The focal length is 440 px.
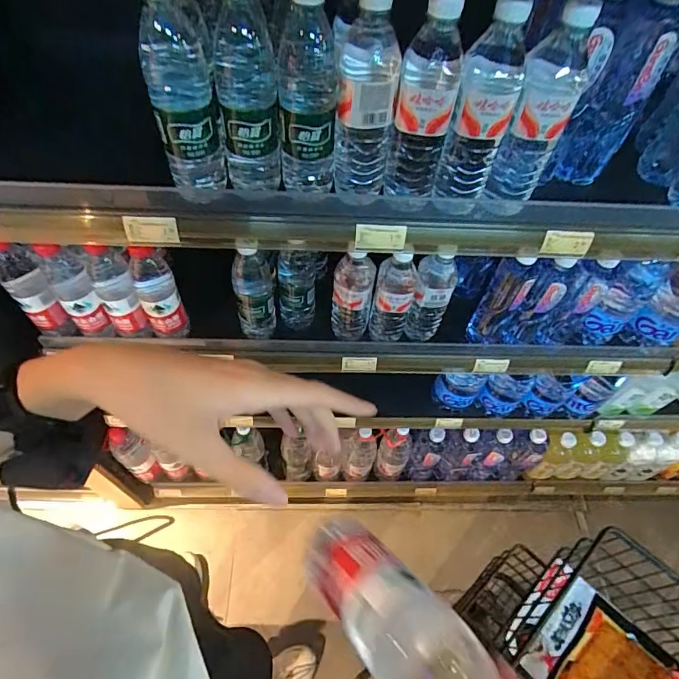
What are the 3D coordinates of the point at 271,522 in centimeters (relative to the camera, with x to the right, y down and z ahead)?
(-22.4, 60.0, 145.2)

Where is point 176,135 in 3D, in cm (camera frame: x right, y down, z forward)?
(-17.9, -22.4, 48.7)

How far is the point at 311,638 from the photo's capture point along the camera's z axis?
49.25 inches

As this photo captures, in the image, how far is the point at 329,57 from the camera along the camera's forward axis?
487 mm

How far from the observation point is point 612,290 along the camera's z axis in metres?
0.759

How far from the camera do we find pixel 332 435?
0.350 metres

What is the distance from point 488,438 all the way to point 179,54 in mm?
1096

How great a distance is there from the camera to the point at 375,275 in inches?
29.20

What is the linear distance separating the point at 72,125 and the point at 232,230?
20.3 cm

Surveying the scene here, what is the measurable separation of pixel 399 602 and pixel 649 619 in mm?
667

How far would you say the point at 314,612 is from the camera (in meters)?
1.303

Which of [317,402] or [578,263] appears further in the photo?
[578,263]

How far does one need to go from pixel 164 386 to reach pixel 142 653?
0.809 feet

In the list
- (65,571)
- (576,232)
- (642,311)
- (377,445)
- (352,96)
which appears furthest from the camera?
(377,445)

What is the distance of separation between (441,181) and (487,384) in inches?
23.15

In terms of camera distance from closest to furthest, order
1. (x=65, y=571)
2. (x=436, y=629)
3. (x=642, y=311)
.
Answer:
1. (x=436, y=629)
2. (x=65, y=571)
3. (x=642, y=311)

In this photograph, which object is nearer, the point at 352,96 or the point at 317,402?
the point at 317,402

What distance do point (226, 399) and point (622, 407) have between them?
110.9cm

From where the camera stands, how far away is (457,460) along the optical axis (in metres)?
1.245

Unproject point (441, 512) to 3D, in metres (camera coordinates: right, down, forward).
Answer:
(0.345, 0.589, 1.506)

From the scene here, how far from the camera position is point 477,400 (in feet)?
3.415

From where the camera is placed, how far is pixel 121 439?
1109 millimetres

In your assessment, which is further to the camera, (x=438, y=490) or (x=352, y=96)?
(x=438, y=490)
